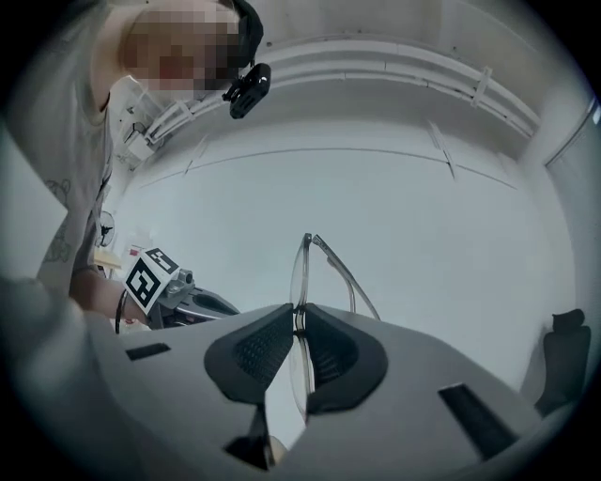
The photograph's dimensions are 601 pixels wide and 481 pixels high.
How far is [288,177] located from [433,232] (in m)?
0.87

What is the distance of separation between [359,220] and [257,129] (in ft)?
4.17

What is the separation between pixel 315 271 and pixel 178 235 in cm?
113.5

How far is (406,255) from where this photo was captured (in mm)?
575

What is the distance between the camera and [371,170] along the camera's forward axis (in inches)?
28.83

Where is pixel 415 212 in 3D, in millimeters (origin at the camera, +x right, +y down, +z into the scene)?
(587, -129, 610)

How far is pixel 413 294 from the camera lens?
519mm

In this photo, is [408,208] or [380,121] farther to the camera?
[380,121]

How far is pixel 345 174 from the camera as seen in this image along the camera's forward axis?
0.76 meters

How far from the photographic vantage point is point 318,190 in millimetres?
771

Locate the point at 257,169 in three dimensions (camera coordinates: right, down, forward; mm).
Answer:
(-316, -490, 936)

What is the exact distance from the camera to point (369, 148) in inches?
30.59

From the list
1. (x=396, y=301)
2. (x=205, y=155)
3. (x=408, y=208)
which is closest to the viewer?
(x=396, y=301)

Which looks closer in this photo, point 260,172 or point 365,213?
point 365,213

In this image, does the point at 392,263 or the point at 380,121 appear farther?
the point at 380,121

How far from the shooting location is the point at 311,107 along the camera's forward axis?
41.99 inches

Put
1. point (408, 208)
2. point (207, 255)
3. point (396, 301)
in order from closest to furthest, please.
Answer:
point (396, 301) → point (408, 208) → point (207, 255)

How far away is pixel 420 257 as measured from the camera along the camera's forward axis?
55.3cm

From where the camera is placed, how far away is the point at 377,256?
0.61 metres

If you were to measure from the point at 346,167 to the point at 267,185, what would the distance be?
1.669 feet

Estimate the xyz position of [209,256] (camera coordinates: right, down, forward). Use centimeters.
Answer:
(-59.4, 12.5, 81.8)

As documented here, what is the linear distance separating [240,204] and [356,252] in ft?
2.47

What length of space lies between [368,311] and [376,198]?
558 mm
